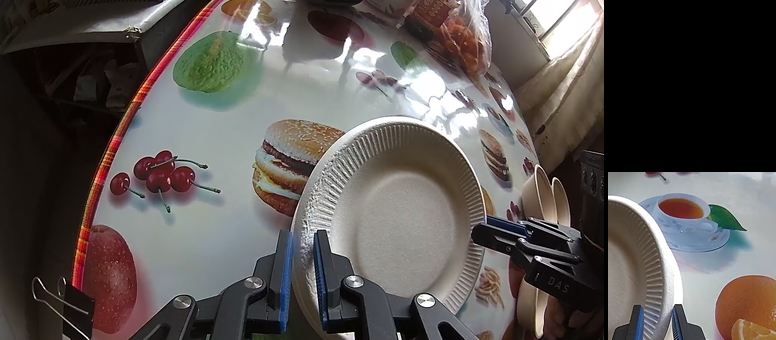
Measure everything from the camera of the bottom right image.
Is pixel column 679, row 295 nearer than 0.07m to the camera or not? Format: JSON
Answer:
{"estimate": false}
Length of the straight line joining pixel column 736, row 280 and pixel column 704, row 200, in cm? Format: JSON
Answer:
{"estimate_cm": 9.1}
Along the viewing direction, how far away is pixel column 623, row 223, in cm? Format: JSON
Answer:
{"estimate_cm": 14.8}
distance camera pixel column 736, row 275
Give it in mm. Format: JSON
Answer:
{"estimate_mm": 155}
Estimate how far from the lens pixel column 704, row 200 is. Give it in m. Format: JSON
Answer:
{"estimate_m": 0.190}
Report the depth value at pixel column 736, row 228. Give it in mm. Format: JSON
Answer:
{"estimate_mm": 173}
